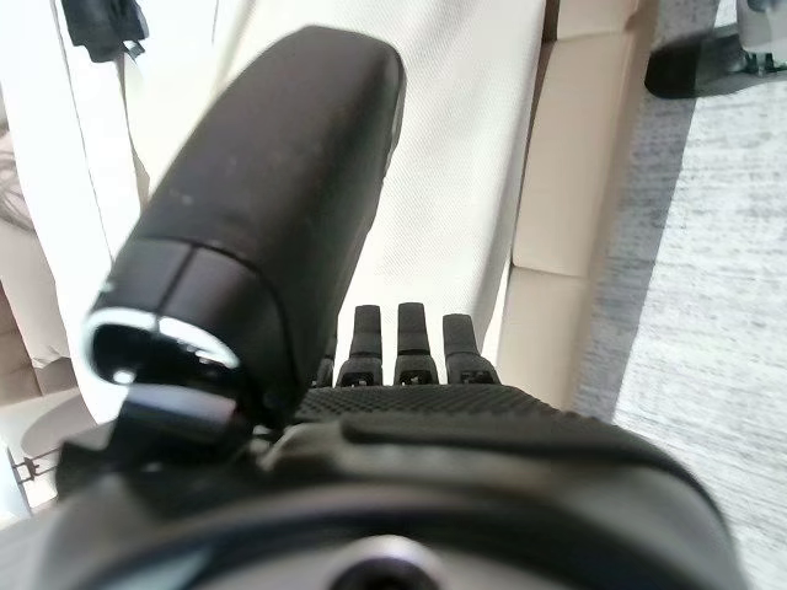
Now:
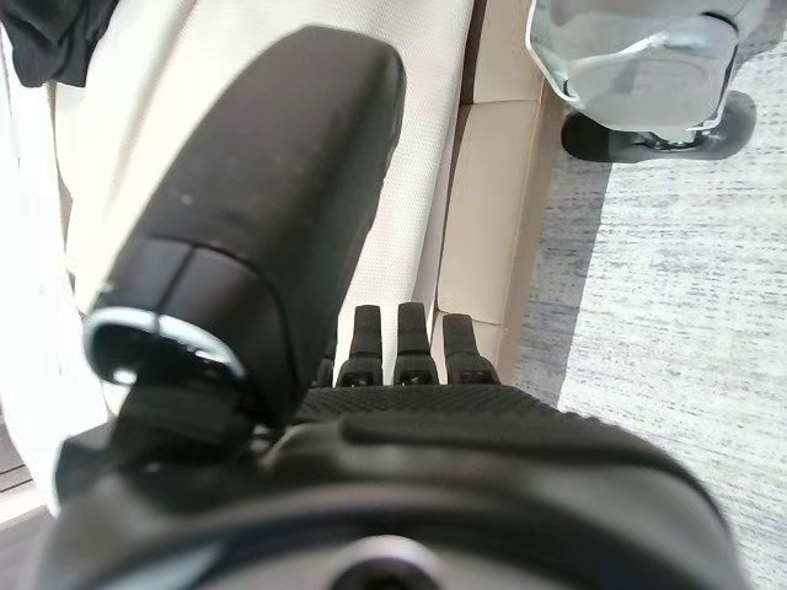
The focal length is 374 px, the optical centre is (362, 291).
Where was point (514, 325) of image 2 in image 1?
[594, 279]
